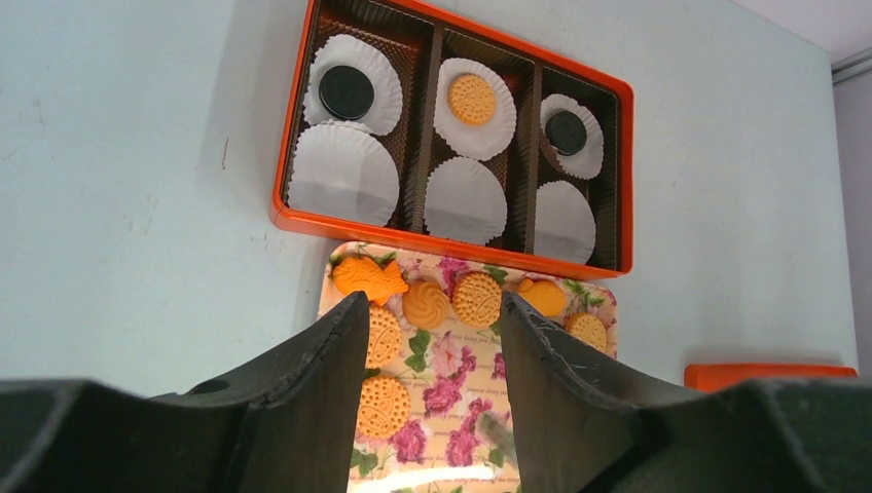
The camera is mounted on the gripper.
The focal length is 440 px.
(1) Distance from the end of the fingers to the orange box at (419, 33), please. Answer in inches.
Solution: 12.4 inches
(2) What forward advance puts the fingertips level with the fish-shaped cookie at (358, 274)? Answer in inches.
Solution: 4.8 inches
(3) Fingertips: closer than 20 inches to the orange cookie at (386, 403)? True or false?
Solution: True
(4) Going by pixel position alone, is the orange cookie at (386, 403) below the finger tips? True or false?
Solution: True
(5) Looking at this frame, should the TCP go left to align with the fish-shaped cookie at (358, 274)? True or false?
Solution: True
